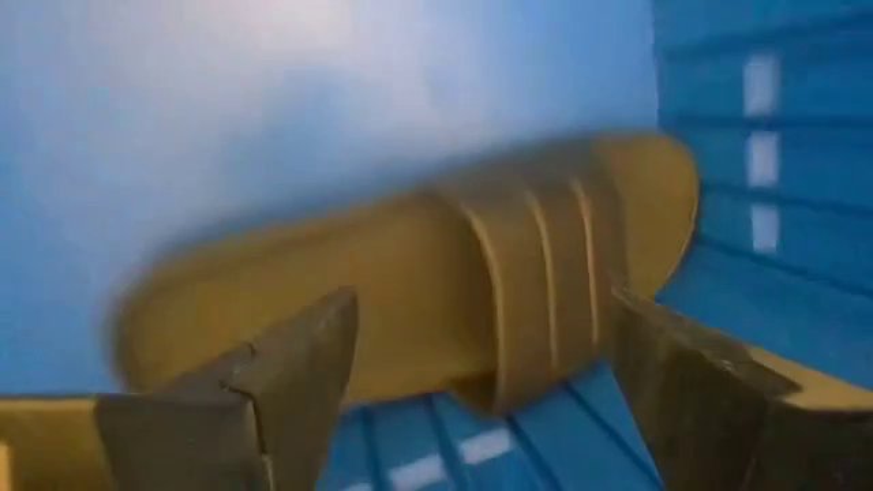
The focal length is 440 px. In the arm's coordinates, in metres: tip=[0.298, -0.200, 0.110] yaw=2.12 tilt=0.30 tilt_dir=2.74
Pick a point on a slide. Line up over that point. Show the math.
Slide: at (450, 295)
Where the gripper would land: (419, 259)
Error right in the picture ≈ 0.013 m
Error up in the picture ≈ -0.015 m
Picture right, in the arm's axes = (cos(yaw), sin(yaw)) = (cos(2.12), sin(2.12)) = (-0.522, 0.853)
Picture up, in the arm's axes = (-sin(yaw), cos(yaw)) = (-0.853, -0.522)
Move = error right × picture right + error up × picture up = 0.013 × (-0.522, 0.853) + (-0.015) × (-0.853, -0.522) = (0.006, 0.019) m
New position = tip + move = (0.298, -0.200) + (0.006, 0.019) = (0.304, -0.181) m
Length of the move = √(0.006² + 0.019²) = 0.01992 m
Lined up to begin with (within 0.02 m)? 0.01992 < 0.02, so yes
